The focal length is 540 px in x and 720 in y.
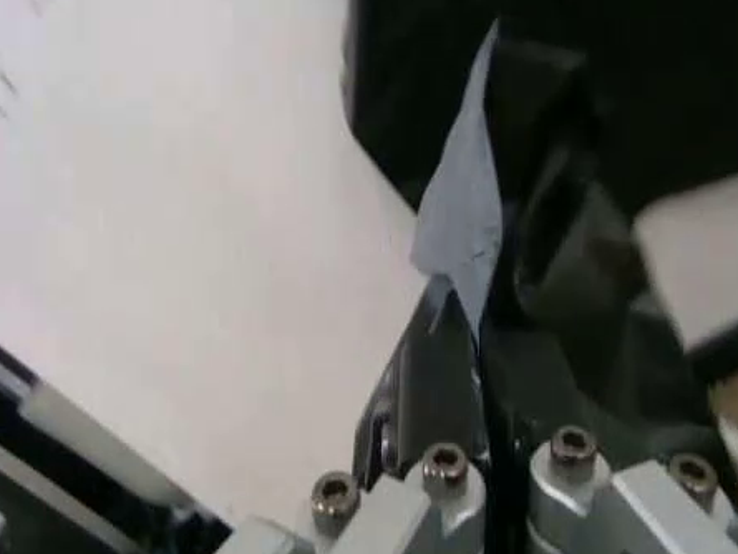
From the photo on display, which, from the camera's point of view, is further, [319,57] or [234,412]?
[234,412]

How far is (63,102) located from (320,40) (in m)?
0.27

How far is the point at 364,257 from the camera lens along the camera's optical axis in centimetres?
56.4

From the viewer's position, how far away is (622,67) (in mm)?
375

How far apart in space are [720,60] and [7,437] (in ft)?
4.43

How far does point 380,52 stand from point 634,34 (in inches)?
7.14

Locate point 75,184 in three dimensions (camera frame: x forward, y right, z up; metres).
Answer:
(0.606, -0.315, 0.073)

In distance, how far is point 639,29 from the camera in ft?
1.18

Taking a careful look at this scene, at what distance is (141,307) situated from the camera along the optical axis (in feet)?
2.23

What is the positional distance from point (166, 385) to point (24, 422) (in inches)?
26.19

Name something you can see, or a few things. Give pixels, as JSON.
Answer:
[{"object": "bag", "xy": [559, 286]}]

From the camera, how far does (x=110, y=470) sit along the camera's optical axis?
1.18m

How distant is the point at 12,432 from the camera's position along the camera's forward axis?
3.894 feet

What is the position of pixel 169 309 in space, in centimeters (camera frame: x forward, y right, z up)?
(67.0, -24.0, -3.0)

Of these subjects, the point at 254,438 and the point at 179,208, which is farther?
the point at 254,438

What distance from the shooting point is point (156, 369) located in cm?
73.4

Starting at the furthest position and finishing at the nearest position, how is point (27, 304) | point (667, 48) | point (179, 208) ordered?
point (27, 304)
point (179, 208)
point (667, 48)

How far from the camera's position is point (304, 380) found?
68.0cm
